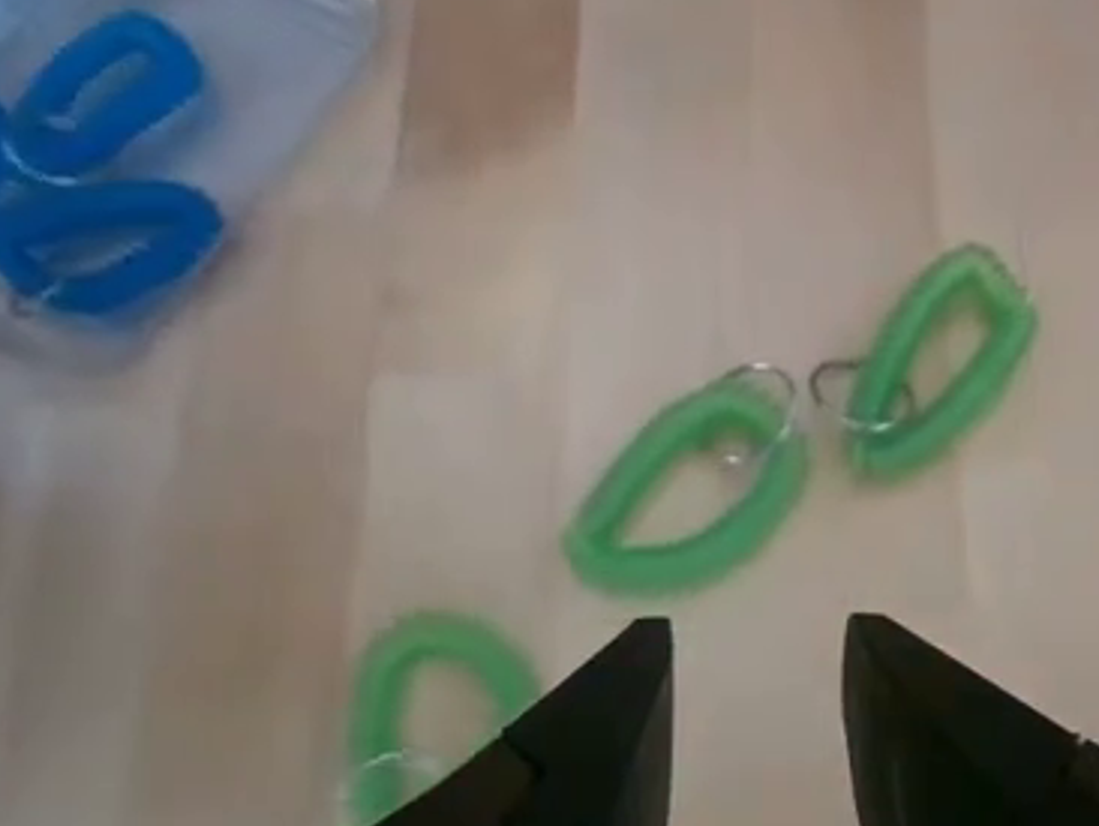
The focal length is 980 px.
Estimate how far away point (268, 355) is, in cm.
26.2
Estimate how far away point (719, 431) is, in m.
0.24
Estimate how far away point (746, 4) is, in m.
0.28
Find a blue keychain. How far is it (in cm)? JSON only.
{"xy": [61, 145], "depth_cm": 26.0}
